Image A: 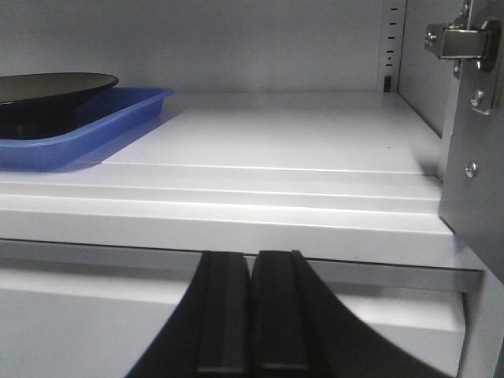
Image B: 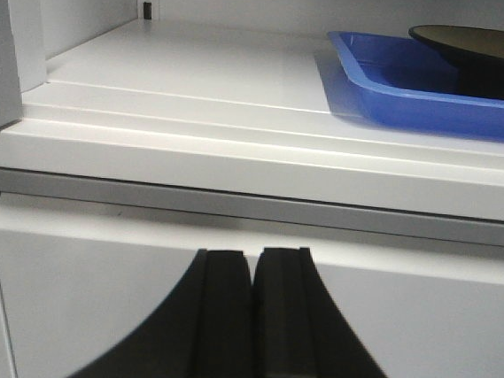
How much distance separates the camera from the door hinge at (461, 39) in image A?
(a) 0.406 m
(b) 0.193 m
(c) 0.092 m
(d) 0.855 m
b
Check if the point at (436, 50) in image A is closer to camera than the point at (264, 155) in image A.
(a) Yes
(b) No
a
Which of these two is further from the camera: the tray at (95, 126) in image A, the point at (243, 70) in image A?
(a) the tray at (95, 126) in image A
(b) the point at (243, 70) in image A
b
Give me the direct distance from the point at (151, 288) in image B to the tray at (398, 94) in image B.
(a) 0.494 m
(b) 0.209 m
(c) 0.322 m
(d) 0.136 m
b
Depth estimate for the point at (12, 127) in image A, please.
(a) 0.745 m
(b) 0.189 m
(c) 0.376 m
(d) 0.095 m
c
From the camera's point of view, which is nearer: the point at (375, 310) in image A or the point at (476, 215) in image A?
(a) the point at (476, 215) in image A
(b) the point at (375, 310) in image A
a
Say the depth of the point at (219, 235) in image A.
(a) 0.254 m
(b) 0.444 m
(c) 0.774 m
a
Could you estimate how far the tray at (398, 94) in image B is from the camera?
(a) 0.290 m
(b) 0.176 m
a
